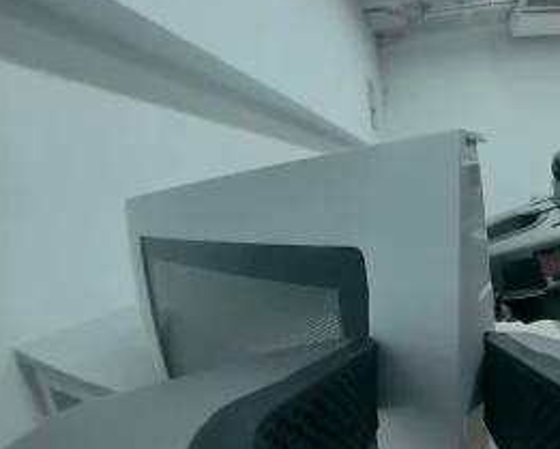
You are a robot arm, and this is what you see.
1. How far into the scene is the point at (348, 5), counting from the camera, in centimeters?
Estimated at 260.0 cm.
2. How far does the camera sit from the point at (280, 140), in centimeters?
It's 175.5 cm away.
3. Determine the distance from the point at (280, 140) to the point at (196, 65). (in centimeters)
About 71.3 cm, straight-line.
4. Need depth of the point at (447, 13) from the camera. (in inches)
Somewhere near 116.0 in.
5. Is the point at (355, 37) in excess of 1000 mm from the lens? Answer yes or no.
Yes
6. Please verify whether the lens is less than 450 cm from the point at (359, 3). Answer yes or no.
Yes
